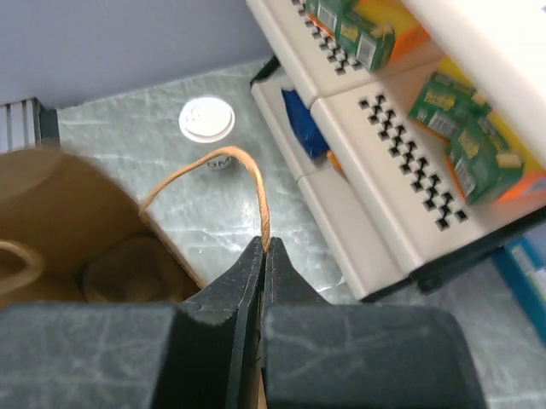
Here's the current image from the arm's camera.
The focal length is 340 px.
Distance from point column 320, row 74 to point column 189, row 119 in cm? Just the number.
22
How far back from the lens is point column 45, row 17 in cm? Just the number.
55
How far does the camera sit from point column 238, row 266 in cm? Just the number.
11
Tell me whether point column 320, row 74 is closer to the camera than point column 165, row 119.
Yep.
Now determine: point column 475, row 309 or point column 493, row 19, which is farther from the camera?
point column 475, row 309
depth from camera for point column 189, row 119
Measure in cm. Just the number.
53
